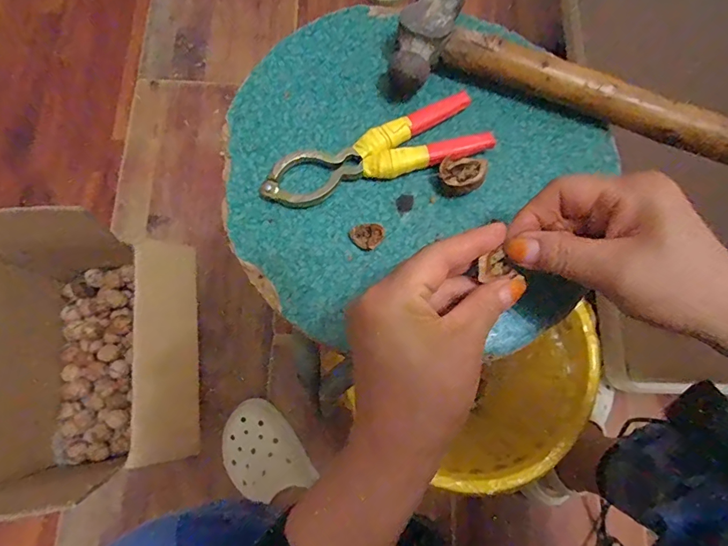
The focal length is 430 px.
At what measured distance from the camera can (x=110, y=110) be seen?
2.732 ft

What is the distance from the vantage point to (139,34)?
87.8 centimetres

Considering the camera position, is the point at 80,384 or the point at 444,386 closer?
the point at 444,386

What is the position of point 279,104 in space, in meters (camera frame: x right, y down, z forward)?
(-0.063, -0.126, 0.321)

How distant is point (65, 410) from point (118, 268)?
0.227m

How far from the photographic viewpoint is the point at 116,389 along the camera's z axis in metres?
0.651

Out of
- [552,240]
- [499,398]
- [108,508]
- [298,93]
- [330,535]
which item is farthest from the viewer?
[108,508]

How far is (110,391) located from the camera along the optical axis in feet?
2.134

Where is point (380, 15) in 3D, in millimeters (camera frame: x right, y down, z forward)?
(14, -208, 347)

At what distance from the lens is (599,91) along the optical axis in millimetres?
304

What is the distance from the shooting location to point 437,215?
0.999 ft

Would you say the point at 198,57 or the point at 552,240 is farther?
the point at 198,57

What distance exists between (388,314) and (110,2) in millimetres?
1054

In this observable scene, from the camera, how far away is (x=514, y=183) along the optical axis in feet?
1.024

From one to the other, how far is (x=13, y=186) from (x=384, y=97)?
79.3 centimetres

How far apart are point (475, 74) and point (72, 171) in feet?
2.559

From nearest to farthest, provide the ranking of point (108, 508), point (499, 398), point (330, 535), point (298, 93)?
point (330, 535) < point (298, 93) < point (499, 398) < point (108, 508)

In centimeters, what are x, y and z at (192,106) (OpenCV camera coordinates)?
(-33.2, -32.2, 83.1)

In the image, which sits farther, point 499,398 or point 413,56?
point 499,398

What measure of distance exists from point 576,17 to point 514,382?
669mm

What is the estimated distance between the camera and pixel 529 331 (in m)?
0.284

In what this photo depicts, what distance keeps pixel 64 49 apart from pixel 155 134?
282 millimetres

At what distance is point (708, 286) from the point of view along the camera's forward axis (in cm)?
20.3
